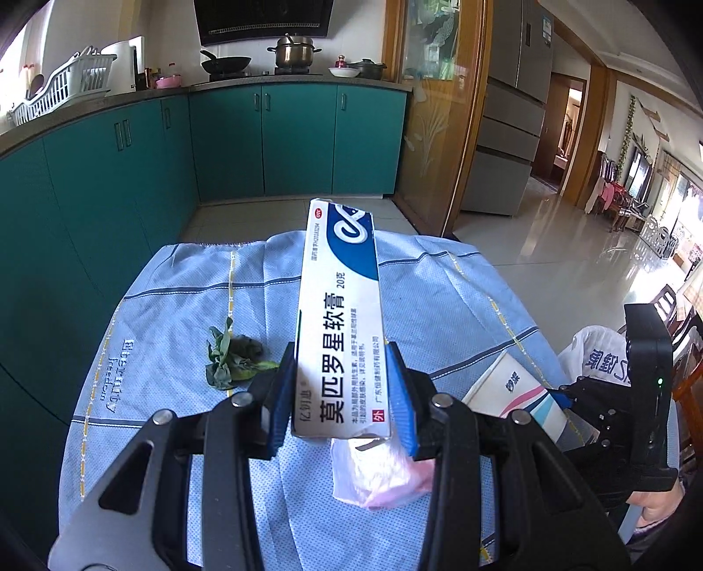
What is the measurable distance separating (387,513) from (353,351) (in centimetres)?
13.8

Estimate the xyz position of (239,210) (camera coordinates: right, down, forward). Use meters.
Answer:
(-0.605, -0.428, 1.493)

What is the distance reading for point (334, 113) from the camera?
131.1 cm

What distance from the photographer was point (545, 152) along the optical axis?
3246 mm

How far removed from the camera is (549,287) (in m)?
1.20

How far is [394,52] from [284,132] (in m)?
1.02

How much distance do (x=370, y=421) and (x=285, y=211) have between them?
1.53 meters

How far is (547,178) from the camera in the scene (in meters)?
3.56

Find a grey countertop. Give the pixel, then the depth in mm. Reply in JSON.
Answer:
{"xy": [265, 78], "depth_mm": 1102}

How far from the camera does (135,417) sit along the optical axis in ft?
0.53

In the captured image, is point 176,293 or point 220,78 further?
point 220,78

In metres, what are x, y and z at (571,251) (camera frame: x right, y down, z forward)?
(1.895, -0.255, 1.606)

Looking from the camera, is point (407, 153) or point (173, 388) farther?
point (407, 153)

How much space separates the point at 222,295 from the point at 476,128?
3.761 ft

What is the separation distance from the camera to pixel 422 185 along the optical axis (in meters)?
1.37

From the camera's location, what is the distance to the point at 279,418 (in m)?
0.07

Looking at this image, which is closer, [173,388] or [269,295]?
[173,388]

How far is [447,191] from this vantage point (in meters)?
1.15
